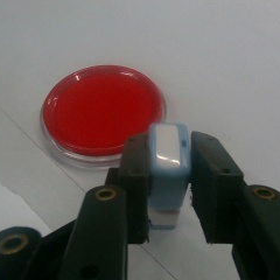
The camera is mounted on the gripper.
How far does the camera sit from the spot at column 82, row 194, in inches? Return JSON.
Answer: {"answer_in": 5.5}
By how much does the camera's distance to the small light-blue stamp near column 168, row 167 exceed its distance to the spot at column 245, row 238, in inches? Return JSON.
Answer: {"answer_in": 0.8}
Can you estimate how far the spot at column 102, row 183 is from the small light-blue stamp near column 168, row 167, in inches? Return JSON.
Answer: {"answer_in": 2.6}
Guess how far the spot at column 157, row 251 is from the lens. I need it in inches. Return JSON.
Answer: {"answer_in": 4.8}
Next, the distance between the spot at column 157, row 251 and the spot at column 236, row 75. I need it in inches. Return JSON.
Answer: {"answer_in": 5.7}
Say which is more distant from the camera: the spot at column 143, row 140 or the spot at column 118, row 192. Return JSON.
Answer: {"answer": "spot at column 143, row 140"}
